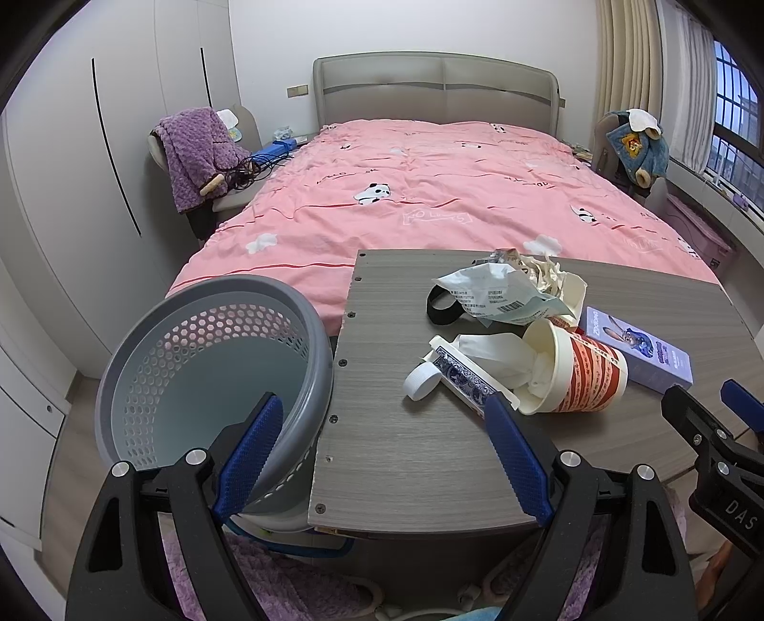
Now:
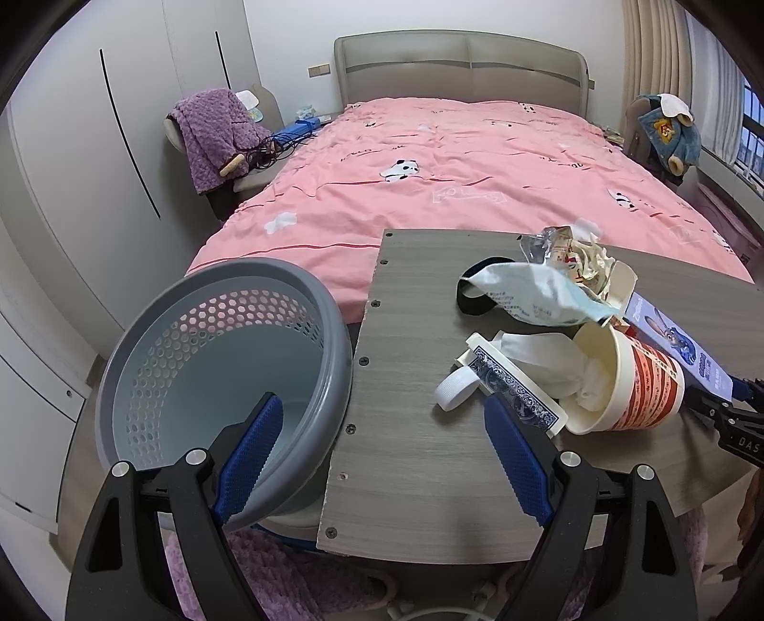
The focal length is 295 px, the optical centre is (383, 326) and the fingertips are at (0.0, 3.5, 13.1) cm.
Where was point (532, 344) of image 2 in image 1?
[487, 342]
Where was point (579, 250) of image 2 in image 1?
[534, 266]
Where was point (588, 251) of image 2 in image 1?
[543, 266]
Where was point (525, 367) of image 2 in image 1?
[482, 362]
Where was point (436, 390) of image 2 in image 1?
[404, 383]
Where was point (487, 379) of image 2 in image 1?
[449, 374]
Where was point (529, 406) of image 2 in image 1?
[485, 394]
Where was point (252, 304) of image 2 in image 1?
[239, 317]
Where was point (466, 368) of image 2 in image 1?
[429, 364]
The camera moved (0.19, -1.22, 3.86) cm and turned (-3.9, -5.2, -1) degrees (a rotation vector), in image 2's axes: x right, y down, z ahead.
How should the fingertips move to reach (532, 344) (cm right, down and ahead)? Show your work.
Match in image 1: (487, 342)
Lens distortion: small
Corrected for the turn = (487, 342) rotated by (3.9, 5.2, 1) degrees = (518, 324)
Shift in y = 324 − 344 = -20 px
Pixels from centre = 324 − 326 = -2 px
Depth = (focal length × move down − pixels from centre × move ahead) / shift = (295 × (-1.22) − (-2) × 3.86) / (-20) = (-359.9 − (-7.72)) / (-20) = -352.18 / (-20) = 17.6 cm
Right of the camera ≈ 9.8 cm
Down from the camera ≈ 1.2 cm
Offset = (right, down, depth) − fingertips = (9.8, 1.2, 17.6) − (0.0, 3.5, 13.1) = (9.8, -2.3, 4.5) cm
Between the fingers? no
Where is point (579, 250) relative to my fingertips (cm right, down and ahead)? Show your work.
Match in image 1: (534, 266)
Lens distortion: too large to triangulate
Depth ≈ 21.6 cm
Right of the camera ≈ 17.7 cm
Down from the camera ≈ -6.9 cm
Offset = (right, down, depth) − fingertips = (17.7, -6.9, 21.6) − (0.0, 3.5, 13.1) = (17.7, -10.4, 8.5) cm
Between the fingers? no
